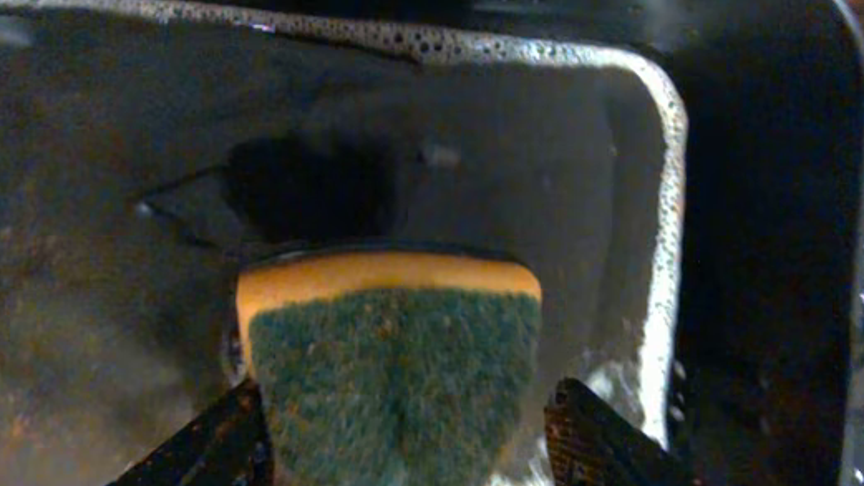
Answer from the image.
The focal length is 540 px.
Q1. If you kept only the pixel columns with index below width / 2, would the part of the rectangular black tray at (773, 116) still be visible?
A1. no

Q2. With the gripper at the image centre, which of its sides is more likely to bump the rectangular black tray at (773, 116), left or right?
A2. right

